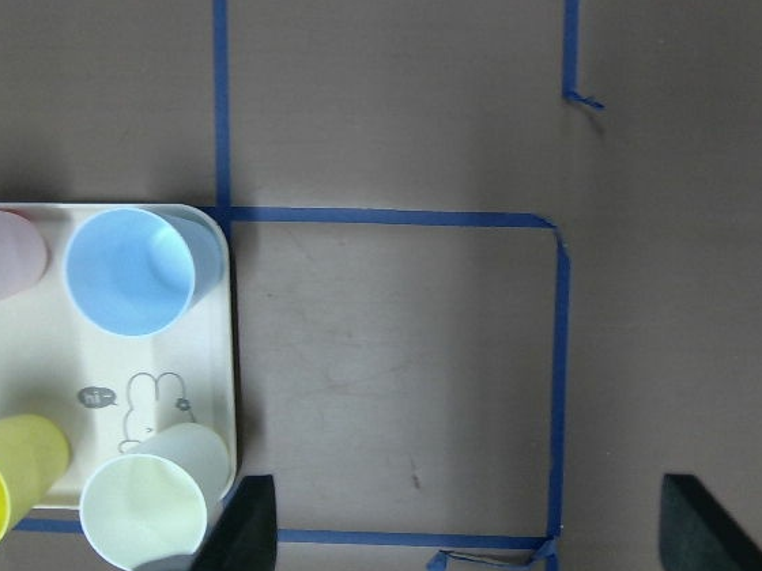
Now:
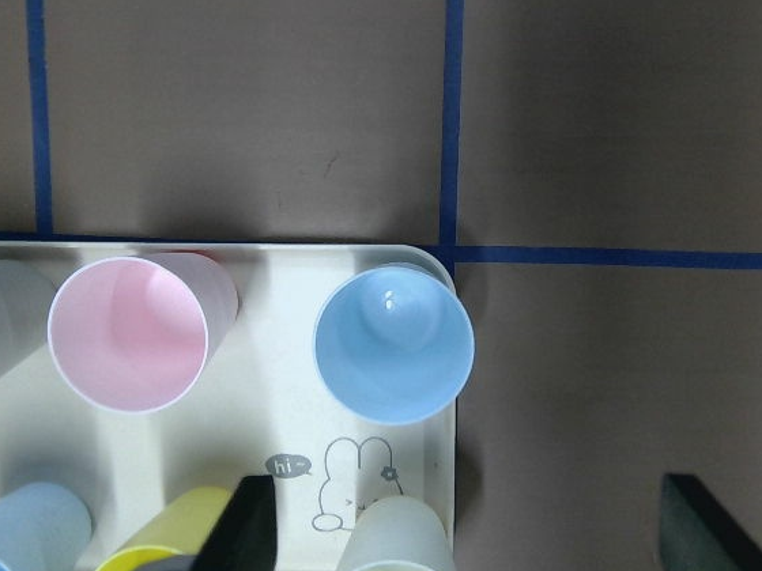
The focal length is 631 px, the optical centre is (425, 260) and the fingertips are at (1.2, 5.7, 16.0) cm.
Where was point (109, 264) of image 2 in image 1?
out of view
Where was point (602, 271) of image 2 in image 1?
[355, 227]
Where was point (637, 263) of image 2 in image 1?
[386, 221]
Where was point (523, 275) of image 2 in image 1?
[287, 231]
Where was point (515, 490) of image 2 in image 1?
[291, 422]
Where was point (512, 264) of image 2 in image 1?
[278, 222]
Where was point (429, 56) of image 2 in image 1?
[200, 47]
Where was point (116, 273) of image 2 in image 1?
out of view
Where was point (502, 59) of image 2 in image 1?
[261, 49]
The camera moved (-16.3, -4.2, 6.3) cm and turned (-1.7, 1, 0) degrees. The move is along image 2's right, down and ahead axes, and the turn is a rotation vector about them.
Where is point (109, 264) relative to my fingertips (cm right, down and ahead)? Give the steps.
In image 1: out of view, so can't triangulate
Depth by eye ≈ 30.7 cm
Right of the camera = (x − centre x) × depth ÷ focal length = (109 − 425) × 30.7 ÷ 631 = -15.4 cm
Down from the camera = (y − centre y) × depth ÷ focal length = (264 − 260) × 30.7 ÷ 631 = 0.2 cm
From the fingertips = (right, down, depth) − fingertips = (-15.4, 0.2, 30.7) − (1.2, 5.7, 16.0) = (-16.6, -5.5, 14.7) cm
If I closed now, would that point be between the fingertips? no
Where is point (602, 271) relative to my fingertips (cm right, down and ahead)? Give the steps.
In image 1: (355, 227)
Lens distortion: small
Without the rotation = (355, 227) rotated by (1.7, -1, 0) degrees = (344, 208)
Shift in x = 344 − 602 = -258 px
Pixels from centre = 344 − 425 = -81 px
Depth = (focal length × move right − pixels from centre × move ahead) ÷ shift = (631 × (-16.3) − (-81) × 6.3) ÷ (-258) = (-10285.3 − (-510.3)) ÷ (-258) = -9775 ÷ (-258) = 37.9 cm
Right of the camera = (x − centre x) × depth ÷ focal length = (602 − 425) × 37.9 ÷ 631 = 10.6 cm
Down from the camera = (y − centre y) × depth ÷ focal length = (271 − 260) × 37.9 ÷ 631 = 0.7 cm
From the fingertips = (right, down, depth) − fingertips = (10.6, 0.7, 37.9) − (1.2, 5.7, 16.0) = (9.4, -5.0, 21.9) cm
If I closed now, would that point be between the fingertips? no
